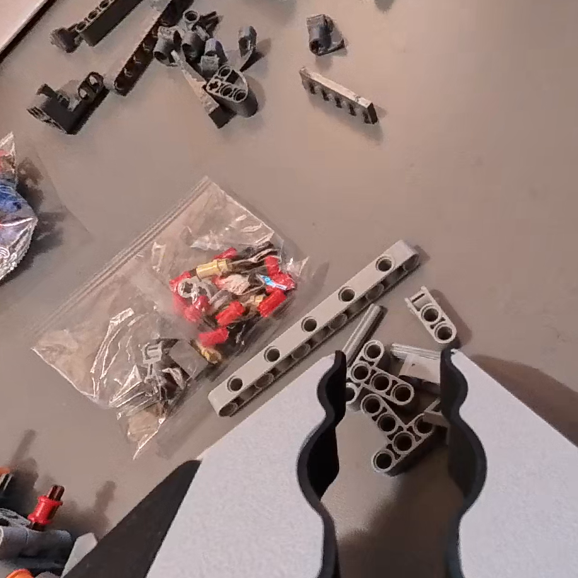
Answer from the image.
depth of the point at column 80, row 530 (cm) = 18.3
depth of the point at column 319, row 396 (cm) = 11.1
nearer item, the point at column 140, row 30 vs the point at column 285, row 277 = point at column 285, row 277
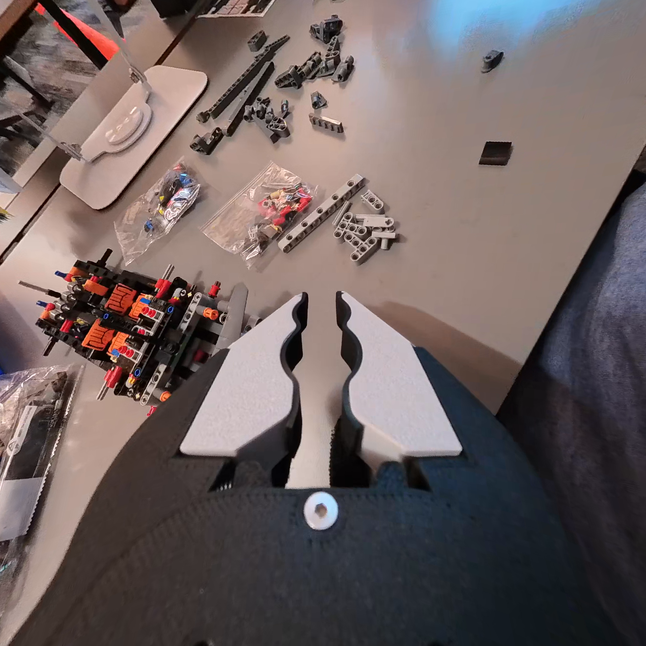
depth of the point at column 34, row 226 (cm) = 38.0
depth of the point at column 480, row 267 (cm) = 17.1
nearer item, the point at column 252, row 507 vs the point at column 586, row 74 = point at column 252, row 507
